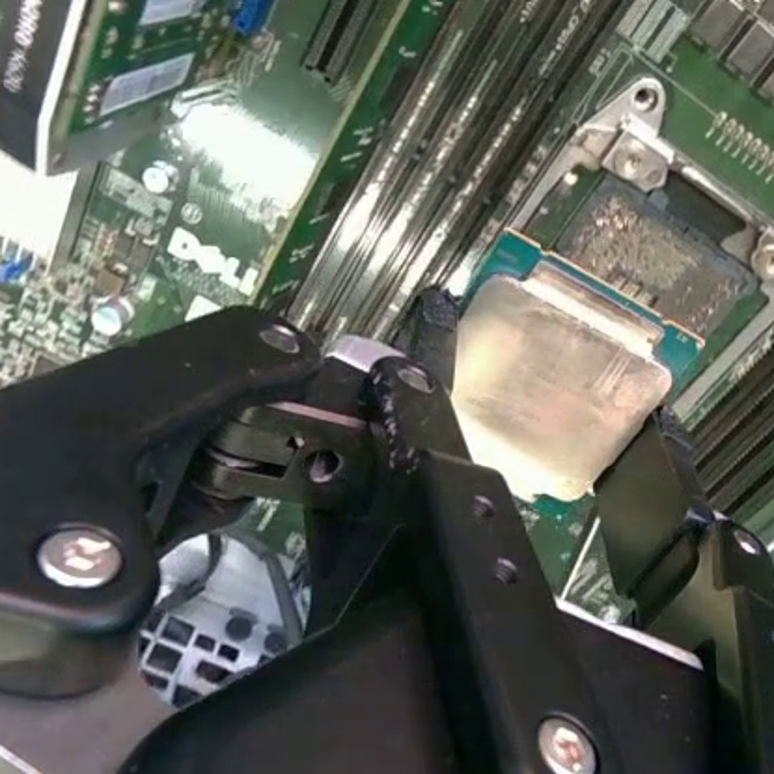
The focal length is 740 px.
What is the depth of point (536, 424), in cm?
14.8
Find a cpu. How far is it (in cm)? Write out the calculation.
Location: (547, 362)
Edge pixels: (457, 328), (635, 431)
Size in the image = √((635 − 457)² + (431 − 328)²) = 206 px
Actual size ≈ 4.1 cm
Distance = focal length × actual size ÷ size in the image = 740 × 4.1 ÷ 206 = 14.7 cm
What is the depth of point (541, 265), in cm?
13.4
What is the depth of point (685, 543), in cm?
12.2
